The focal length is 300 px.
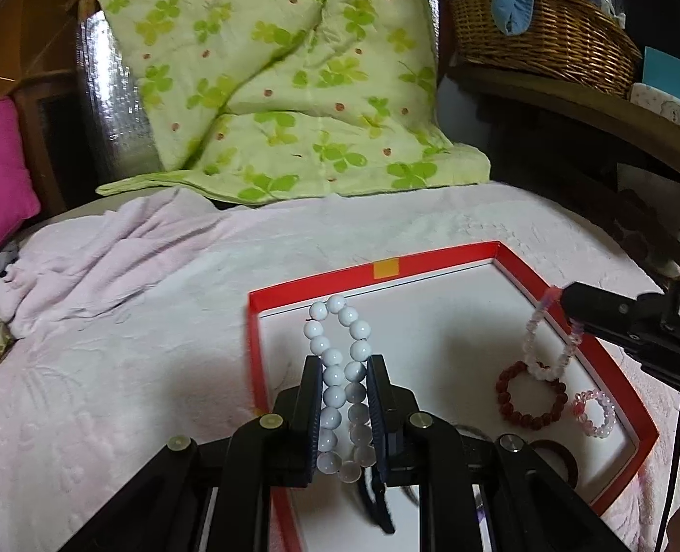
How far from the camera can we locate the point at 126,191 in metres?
0.456

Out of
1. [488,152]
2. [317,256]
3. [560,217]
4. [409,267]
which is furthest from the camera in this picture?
[488,152]

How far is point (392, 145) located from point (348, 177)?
16.6 centimetres

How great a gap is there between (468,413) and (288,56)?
761mm

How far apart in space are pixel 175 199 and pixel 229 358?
302mm

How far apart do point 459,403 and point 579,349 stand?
0.443 feet

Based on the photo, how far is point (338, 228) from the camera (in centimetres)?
39.1

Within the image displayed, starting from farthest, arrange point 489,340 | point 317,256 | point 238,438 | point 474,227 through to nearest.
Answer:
point 474,227, point 317,256, point 489,340, point 238,438

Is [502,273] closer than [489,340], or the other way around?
[489,340]

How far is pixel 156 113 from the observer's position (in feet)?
1.748

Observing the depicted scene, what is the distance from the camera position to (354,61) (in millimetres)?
590

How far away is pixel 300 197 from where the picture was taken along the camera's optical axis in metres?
0.478

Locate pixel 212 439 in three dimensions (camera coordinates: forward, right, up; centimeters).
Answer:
(17.2, -8.9, -11.3)

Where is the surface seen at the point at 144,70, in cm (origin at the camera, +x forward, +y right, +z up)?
(48.0, -47.4, 50.9)

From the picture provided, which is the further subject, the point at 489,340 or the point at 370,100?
the point at 370,100

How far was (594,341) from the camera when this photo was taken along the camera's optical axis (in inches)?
7.14

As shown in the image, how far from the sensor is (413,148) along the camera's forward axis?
1.956ft

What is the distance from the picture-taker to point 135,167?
65.3 centimetres

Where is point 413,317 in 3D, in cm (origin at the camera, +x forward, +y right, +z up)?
(24.7, 6.2, -3.5)

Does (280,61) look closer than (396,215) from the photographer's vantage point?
No

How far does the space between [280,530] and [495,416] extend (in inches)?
6.03

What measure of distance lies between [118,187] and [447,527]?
2.140 ft

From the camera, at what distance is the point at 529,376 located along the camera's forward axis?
0.190 meters
